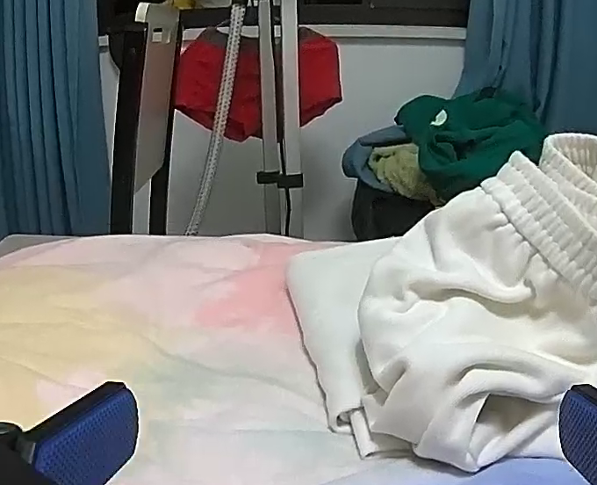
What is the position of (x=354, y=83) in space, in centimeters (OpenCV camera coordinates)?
(15.8, -46.1, 184.8)

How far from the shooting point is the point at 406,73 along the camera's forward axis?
1.826 metres

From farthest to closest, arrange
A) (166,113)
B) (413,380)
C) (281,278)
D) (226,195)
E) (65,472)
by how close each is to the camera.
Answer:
(226,195)
(166,113)
(281,278)
(413,380)
(65,472)

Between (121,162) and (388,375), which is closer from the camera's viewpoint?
(388,375)

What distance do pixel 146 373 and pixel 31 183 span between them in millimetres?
1599

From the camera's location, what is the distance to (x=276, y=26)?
1.309 meters

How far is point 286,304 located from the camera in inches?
24.70

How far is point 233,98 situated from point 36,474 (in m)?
1.445

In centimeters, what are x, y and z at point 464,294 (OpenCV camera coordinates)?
(11.7, 3.7, 45.0)

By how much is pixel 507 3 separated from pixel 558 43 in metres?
0.181

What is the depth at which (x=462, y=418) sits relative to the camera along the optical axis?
0.398 m

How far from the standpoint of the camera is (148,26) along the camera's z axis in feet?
3.733

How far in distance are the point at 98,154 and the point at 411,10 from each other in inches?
40.61

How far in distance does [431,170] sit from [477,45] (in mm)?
536

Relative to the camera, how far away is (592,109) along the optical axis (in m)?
1.672

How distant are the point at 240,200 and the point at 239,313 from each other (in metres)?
1.175

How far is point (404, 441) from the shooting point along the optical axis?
1.430 feet

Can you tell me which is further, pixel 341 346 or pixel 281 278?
pixel 281 278

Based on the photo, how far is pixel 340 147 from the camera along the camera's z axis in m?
1.870

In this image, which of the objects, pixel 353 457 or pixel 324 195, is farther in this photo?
pixel 324 195

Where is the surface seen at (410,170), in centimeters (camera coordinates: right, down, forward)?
(26.7, -17.4, 154.5)

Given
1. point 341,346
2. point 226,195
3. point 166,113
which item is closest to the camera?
point 341,346

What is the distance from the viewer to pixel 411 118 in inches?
62.50
